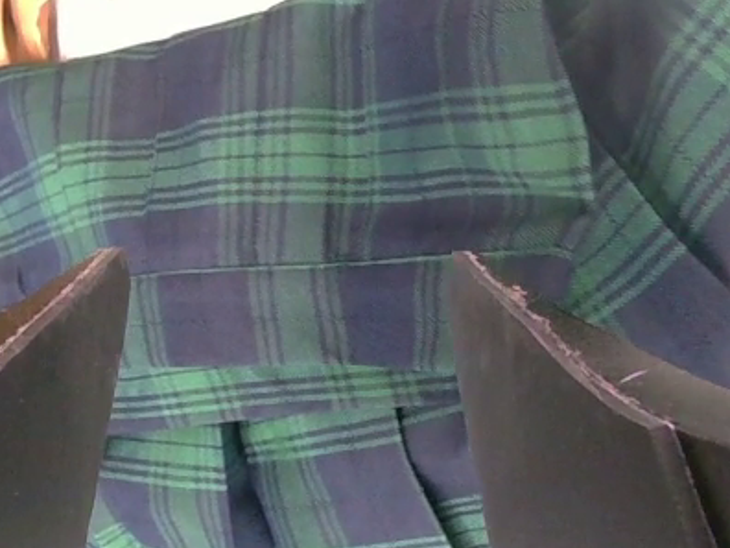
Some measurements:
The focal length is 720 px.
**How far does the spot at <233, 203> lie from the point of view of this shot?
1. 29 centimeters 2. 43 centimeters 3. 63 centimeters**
1

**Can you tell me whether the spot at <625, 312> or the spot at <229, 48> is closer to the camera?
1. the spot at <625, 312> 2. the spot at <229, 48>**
1

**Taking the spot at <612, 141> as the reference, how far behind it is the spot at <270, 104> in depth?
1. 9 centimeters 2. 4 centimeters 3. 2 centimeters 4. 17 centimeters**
2

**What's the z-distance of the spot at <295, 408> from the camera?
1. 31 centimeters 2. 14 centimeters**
1

